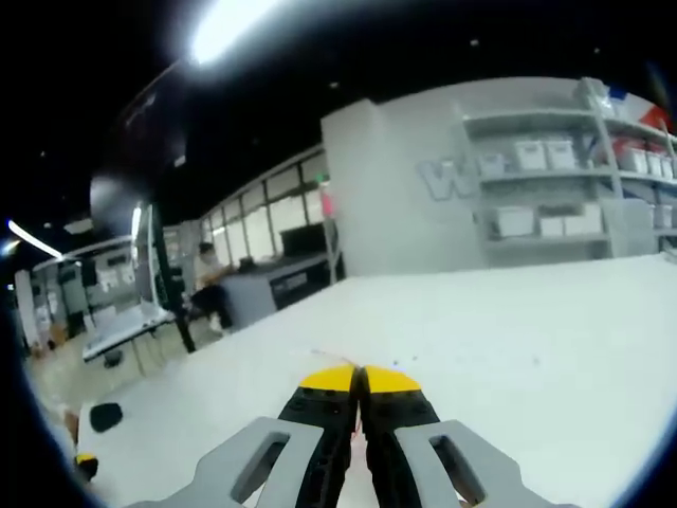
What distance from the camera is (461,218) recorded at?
221.8 cm

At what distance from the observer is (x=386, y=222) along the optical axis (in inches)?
101.49

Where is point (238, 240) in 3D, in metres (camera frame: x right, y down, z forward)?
(-2.632, -0.492, 4.620)

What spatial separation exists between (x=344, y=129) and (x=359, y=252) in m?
1.618

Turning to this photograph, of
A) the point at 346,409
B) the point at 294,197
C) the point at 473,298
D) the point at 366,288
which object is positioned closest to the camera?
the point at 346,409

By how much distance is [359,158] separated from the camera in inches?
99.79

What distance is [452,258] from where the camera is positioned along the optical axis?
7.653 feet

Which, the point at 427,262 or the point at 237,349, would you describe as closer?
the point at 237,349

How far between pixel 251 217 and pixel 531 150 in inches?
188.18

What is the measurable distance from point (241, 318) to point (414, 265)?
6.730ft

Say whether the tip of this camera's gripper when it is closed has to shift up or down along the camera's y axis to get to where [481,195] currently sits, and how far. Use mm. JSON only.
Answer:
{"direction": "up", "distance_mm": 631}

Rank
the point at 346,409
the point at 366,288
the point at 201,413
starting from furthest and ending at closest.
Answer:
the point at 366,288
the point at 201,413
the point at 346,409

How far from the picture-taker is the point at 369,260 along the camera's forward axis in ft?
8.923

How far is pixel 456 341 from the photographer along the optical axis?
36.9cm

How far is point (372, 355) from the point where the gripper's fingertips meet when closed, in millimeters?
288

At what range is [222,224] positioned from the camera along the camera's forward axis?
4.797 metres

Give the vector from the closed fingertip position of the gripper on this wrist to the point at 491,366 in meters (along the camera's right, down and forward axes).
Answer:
(0.199, 0.104, 0.140)

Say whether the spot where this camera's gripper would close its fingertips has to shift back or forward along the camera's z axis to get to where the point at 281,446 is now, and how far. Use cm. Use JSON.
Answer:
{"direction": "back", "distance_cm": 7.9}

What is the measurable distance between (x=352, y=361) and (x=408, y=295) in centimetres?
36.4

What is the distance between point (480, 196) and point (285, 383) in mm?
1933

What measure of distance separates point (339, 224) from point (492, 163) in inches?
75.32

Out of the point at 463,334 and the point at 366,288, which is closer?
the point at 463,334

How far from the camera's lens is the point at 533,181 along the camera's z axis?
5.695 ft

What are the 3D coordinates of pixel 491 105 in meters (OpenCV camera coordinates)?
(1.595, -1.821, 1.740)

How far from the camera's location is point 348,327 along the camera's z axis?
0.532 metres

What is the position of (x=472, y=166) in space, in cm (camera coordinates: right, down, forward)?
(99.4, -80.2, 156.5)

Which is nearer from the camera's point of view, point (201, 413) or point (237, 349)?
point (201, 413)
